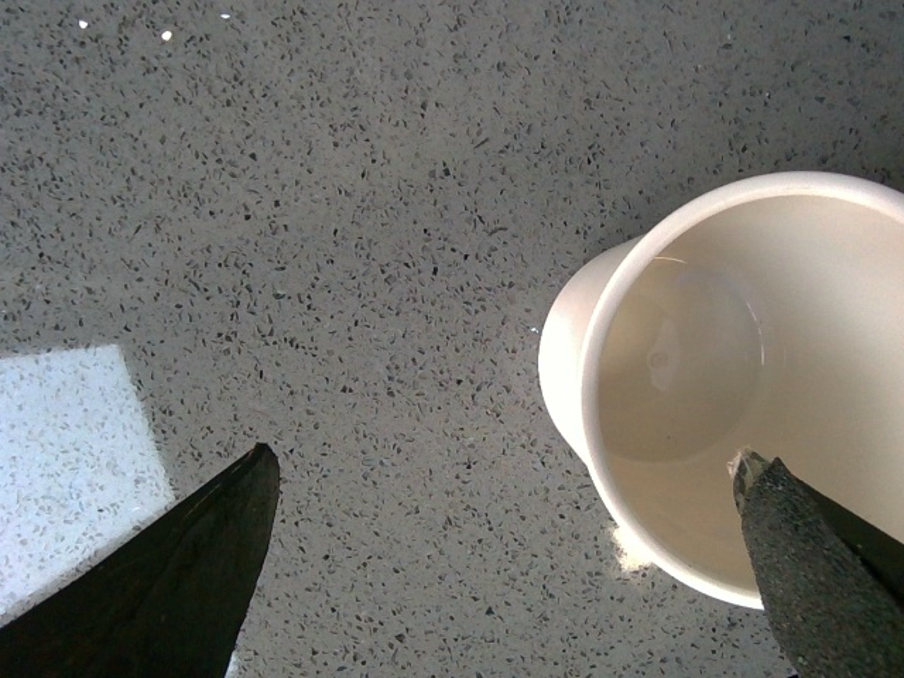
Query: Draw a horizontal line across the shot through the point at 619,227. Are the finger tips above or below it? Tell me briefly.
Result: In the shot, the finger tips are below the point at 619,227.
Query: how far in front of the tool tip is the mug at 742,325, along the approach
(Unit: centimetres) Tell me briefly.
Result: The mug at 742,325 is 10.0 cm ahead.
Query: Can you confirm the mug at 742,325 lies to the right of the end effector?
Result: Yes
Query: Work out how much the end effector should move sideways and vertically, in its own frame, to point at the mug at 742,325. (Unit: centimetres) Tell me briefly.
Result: The gripper should go 9.5 cm right and 2.4 cm down.
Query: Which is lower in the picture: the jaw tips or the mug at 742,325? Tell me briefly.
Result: In the picture, the jaw tips appear lower than the mug at 742,325.
